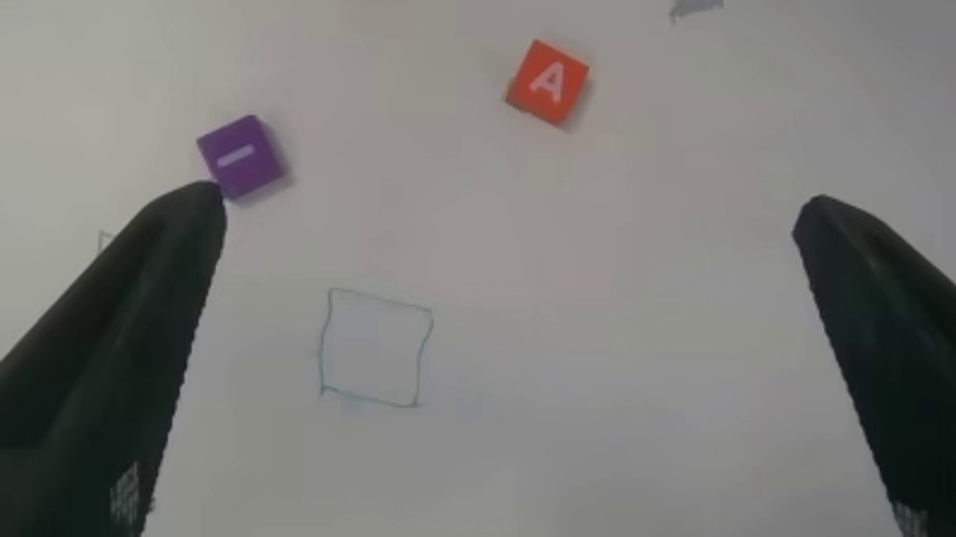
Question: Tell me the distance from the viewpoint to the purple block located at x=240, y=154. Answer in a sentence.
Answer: Measured from the camera, the purple block located at x=240, y=154 is 357mm away.

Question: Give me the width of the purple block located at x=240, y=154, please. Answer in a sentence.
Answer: The purple block located at x=240, y=154 measures 29mm across.

